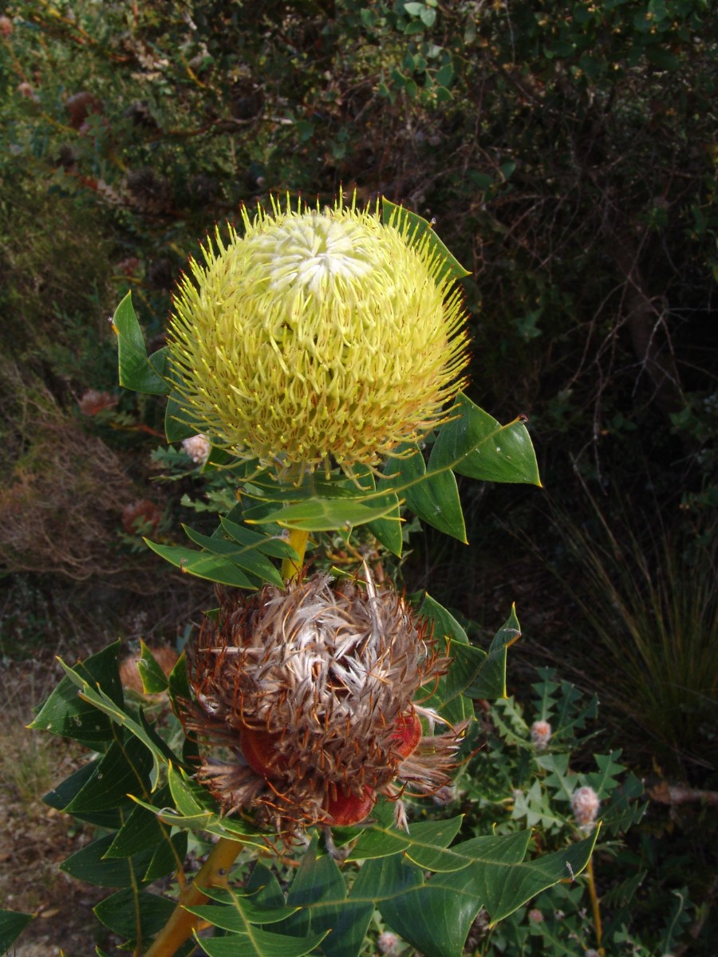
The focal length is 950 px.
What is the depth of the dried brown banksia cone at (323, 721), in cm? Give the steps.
Edges: (184, 725), (448, 658)
Actual size ≈ 7.6 cm
Size in the image = √((448 - 184)² + (725 - 658)²) = 272 px
Depth = focal length · actual size / size in the image = 950 · 7.6 / 272 = 26.5 cm
